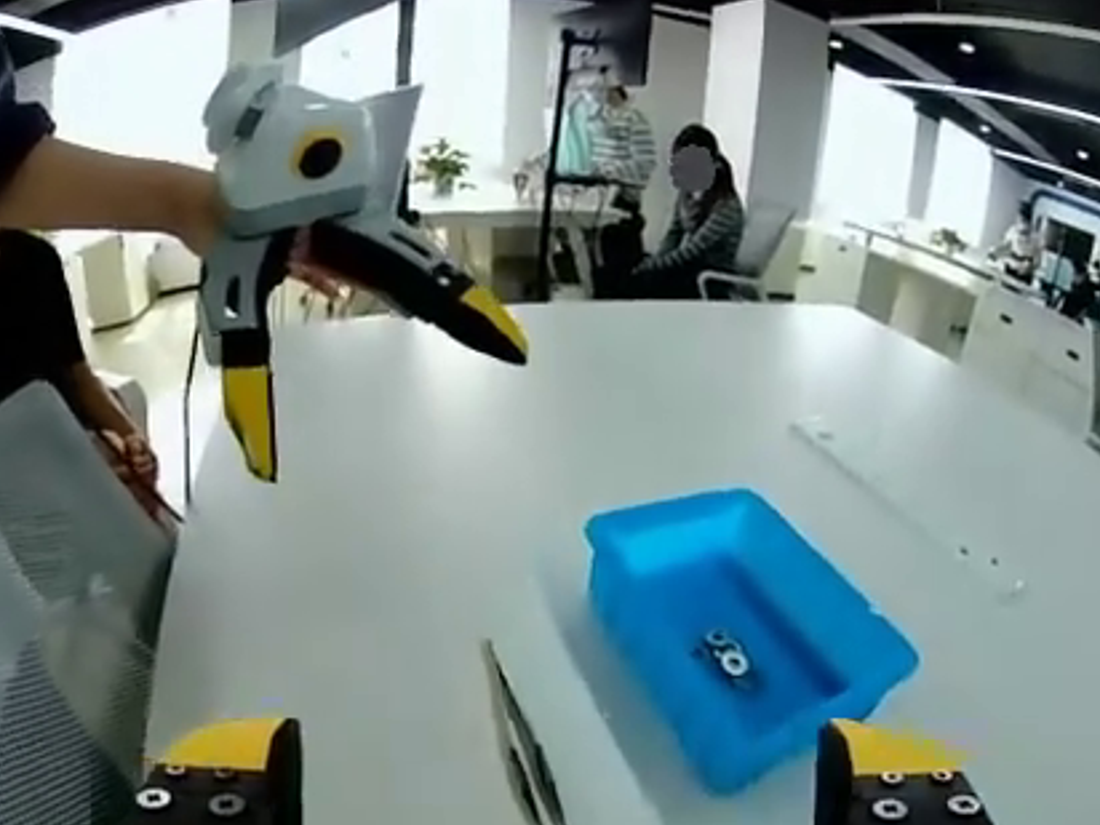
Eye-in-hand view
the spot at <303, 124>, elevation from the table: 26.1 cm
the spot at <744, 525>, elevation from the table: 3.0 cm
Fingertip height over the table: 12.5 cm
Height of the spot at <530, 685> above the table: 0.0 cm
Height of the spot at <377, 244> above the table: 19.6 cm
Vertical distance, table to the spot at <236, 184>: 23.6 cm
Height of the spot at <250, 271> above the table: 19.3 cm
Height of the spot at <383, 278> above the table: 17.8 cm
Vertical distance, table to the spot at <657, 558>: 1.5 cm
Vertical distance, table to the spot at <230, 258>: 20.0 cm
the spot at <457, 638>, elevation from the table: 0.0 cm
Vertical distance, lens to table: 24.4 cm
